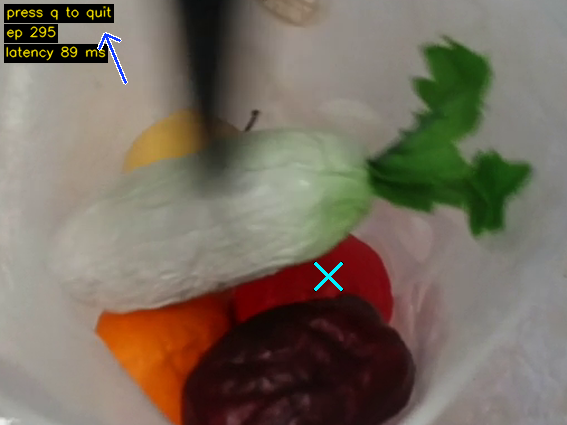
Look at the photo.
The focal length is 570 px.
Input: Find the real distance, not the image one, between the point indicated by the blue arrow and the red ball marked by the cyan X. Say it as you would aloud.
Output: twenty-five centimetres
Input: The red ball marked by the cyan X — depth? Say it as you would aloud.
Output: twenty-three centimetres
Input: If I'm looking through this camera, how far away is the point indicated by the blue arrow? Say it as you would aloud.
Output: thirty-seven centimetres
